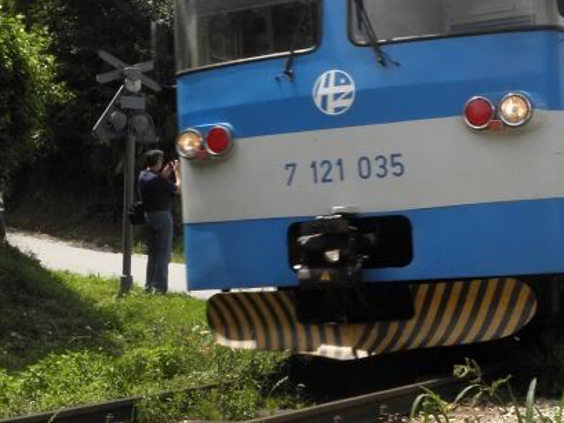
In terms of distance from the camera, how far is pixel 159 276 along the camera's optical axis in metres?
16.1

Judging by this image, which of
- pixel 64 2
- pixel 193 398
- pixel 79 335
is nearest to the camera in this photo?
pixel 193 398

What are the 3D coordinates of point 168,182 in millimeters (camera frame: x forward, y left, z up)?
(16264, 1445, 371)

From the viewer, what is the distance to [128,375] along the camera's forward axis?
8.54 meters

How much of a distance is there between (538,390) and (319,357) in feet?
7.21

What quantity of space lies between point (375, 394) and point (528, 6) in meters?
2.48

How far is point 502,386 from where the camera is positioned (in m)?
8.20

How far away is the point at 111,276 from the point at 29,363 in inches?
375

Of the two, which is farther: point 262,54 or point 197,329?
point 197,329

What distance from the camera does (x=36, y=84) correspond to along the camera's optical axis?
610 inches

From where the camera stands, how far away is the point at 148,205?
15904 mm

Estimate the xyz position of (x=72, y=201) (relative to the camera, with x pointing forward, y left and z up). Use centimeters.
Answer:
(3367, 554, 26)

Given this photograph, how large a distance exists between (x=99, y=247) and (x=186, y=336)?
19649 millimetres

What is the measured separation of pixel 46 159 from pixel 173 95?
14.9ft

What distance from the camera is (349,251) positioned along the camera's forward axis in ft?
25.4

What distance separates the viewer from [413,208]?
25.2 feet

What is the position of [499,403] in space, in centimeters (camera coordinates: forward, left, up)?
(749, -127, -111)

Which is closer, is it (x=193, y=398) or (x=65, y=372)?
(x=193, y=398)

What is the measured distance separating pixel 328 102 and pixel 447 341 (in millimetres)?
1640

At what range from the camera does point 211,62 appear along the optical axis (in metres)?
8.57

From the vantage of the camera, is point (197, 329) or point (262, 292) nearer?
point (262, 292)

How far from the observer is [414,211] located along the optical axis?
25.2 ft

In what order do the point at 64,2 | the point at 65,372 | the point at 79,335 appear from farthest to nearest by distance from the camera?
the point at 64,2 > the point at 79,335 > the point at 65,372
